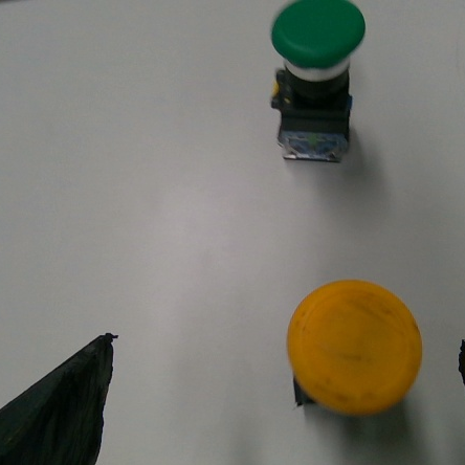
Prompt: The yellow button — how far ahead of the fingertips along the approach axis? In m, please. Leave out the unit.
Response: 0.016

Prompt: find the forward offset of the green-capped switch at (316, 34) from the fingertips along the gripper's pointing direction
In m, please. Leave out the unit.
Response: 0.117

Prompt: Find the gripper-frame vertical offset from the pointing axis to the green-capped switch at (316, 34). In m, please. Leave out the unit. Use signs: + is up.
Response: 0.064

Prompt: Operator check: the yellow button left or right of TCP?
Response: right

